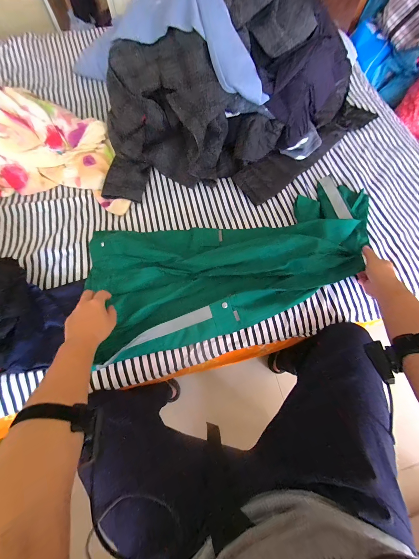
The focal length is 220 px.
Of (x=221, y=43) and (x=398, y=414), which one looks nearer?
(x=221, y=43)

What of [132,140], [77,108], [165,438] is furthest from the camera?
[77,108]

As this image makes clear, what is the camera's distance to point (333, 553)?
0.841ft

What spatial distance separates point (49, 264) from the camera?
629mm

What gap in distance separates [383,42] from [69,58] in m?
1.707

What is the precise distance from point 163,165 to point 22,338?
620 mm

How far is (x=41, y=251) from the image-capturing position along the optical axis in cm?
64.5

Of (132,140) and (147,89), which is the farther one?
(132,140)

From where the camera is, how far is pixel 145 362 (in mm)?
532

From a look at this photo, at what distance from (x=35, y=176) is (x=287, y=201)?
0.816 metres

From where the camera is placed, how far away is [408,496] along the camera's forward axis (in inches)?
27.71

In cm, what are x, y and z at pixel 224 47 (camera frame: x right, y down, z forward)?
(3.8, -60.7, 57.8)

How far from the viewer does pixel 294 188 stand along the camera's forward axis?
2.330ft

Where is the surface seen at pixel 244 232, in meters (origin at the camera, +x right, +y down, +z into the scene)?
(0.103, -0.140, 0.657)

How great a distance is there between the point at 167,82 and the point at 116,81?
5.96 inches

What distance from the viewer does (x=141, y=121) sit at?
65.6 cm

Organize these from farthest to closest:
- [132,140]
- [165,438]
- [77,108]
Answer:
1. [77,108]
2. [132,140]
3. [165,438]

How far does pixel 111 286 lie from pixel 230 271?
12.22 inches

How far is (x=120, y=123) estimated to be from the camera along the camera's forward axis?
0.687 m

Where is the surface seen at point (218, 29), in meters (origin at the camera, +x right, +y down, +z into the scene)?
(0.023, -0.644, 0.570)

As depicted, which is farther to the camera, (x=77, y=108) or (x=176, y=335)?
(x=77, y=108)

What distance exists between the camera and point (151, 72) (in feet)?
2.015

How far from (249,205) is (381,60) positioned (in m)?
1.521
